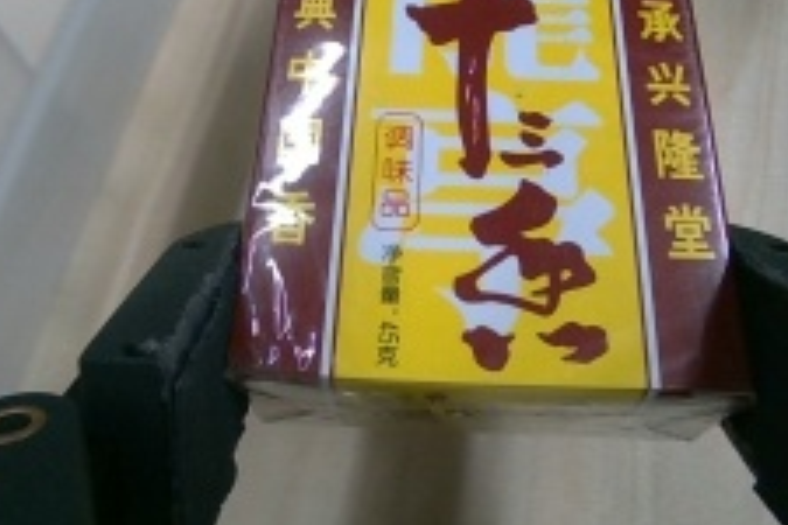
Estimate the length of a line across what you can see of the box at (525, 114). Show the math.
Physical size ≈ 5.2 cm
Endpoints: (267, 101), (708, 124)
Size in the image = sqrt((708 - 267)^2 + (124 - 101)^2) = 442 px
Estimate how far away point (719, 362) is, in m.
0.077
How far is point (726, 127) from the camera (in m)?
0.187
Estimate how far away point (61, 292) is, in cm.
15.5
